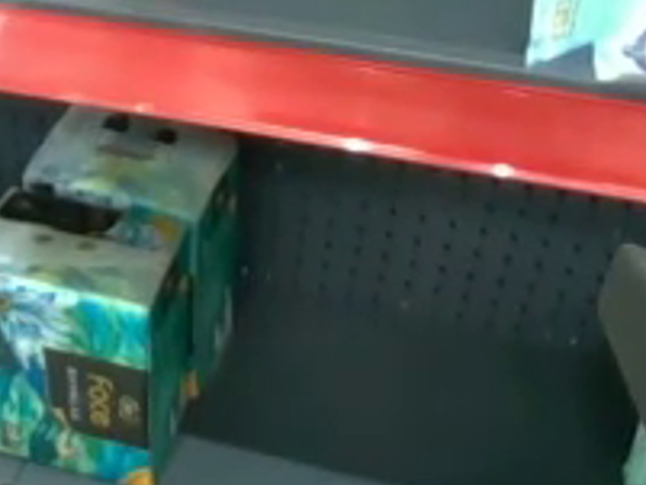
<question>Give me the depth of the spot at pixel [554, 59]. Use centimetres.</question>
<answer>~47.8 centimetres</answer>
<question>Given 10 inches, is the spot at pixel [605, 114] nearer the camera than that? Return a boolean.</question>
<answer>false</answer>
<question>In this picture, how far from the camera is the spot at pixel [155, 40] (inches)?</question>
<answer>~18.8 inches</answer>
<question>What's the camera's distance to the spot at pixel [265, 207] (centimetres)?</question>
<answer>~88.0 centimetres</answer>
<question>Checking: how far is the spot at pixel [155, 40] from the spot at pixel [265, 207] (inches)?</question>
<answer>~16.1 inches</answer>
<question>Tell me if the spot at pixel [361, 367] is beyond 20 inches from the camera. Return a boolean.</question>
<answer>true</answer>
